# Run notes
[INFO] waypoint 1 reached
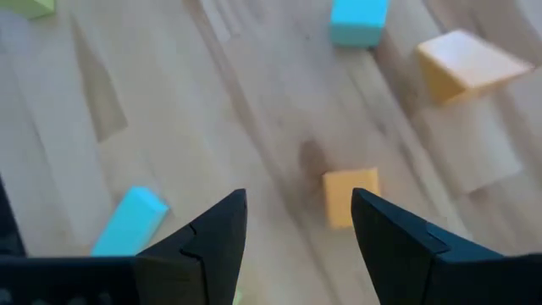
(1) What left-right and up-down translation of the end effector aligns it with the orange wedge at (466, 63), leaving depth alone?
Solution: Right by 9.3 centimetres, then up by 5.0 centimetres
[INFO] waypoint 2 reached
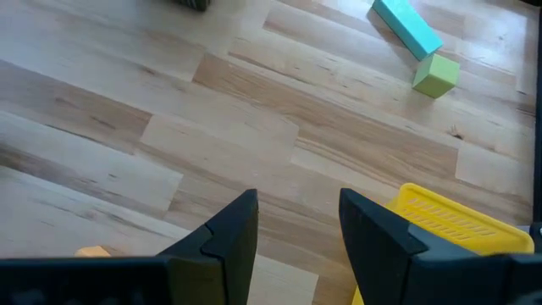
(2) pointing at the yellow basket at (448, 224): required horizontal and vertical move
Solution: Right by 14.1 centimetres, then down by 8.8 centimetres
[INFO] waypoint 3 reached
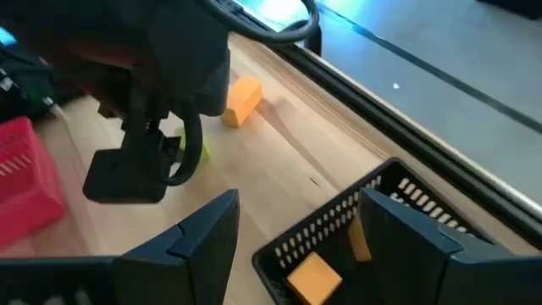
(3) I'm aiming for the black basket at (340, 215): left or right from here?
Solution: Right
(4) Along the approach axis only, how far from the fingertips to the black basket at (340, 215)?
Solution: 11.3 centimetres
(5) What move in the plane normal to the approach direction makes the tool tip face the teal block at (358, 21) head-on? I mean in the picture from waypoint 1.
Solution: Right by 3.7 centimetres, then up by 7.2 centimetres
